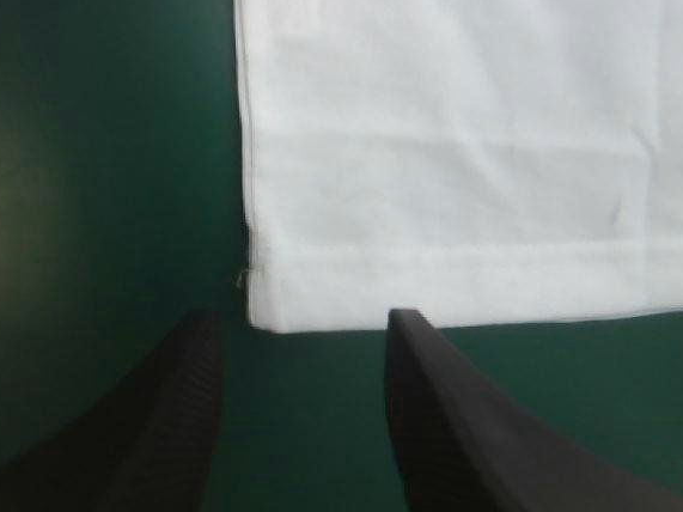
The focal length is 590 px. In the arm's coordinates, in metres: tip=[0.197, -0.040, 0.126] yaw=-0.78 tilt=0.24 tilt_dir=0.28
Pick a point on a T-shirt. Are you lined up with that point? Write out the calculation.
T-shirt: at (451, 117)
Spot straight below the gripper: (283, 272)
Gap right in the picture ≈ 0.053 m
Gap up in the picture ≈ 0.045 m
Picture right, in the arm's axes = (cos(yaw), sin(yaw)) = (cos(-0.78), sin(-0.78)) = (0.711, -0.703)
Picture up, in the arm's axes = (-sin(yaw), cos(yaw)) = (0.703, 0.711)
Move = gap right × picture right + gap up × picture up = 0.053 × (0.711, -0.703) + 0.045 × (0.703, 0.711) = (0.069, -0.005) m
New position = tip + move = (0.197, -0.040) + (0.069, -0.005) = (0.266, -0.045) m
Distance to move = √(0.069² + (-0.005)²) = 0.069 m
Lined up (within 0.02 m)? 0.069 ≥ 0.02, so no
